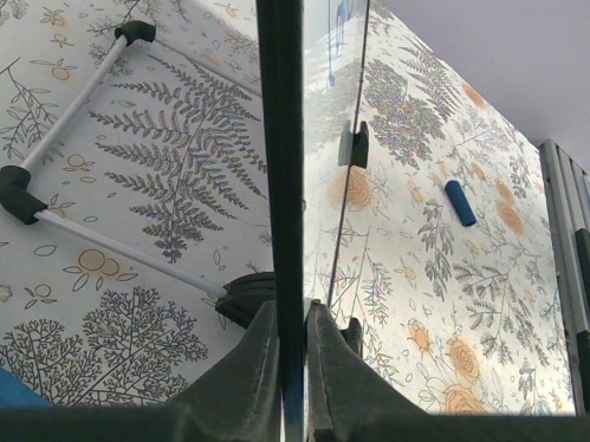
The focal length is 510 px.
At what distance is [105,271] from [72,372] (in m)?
0.046

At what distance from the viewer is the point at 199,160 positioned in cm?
28.4

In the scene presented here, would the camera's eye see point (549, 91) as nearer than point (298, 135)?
No

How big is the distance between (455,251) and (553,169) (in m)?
0.353

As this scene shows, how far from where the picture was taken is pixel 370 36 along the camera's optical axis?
55.5 cm

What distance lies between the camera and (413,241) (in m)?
0.364

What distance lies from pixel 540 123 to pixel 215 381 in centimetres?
75.2

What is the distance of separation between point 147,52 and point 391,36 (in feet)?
1.202

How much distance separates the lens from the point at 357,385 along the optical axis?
84mm

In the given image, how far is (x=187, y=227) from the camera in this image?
0.822 ft

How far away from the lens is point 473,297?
37.0cm

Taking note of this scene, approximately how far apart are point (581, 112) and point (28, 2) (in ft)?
2.246

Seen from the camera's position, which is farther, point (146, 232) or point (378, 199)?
point (378, 199)

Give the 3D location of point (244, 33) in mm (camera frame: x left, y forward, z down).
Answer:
(39, 396, -142)

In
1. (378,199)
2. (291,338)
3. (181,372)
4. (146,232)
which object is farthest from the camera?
(378,199)

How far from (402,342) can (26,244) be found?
7.98 inches

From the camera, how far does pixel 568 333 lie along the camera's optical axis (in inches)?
16.84

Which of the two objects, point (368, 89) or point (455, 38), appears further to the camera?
point (455, 38)

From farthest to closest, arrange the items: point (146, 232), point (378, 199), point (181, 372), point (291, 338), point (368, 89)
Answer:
point (368, 89) → point (378, 199) → point (146, 232) → point (181, 372) → point (291, 338)

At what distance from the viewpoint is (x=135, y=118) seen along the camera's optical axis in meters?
0.274

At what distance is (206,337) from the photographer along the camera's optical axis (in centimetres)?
22.0

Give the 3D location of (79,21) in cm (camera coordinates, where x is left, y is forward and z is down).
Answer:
(12.2, 29.5, -11.2)

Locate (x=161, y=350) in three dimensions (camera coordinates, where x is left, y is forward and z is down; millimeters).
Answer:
(54, 205, 53)
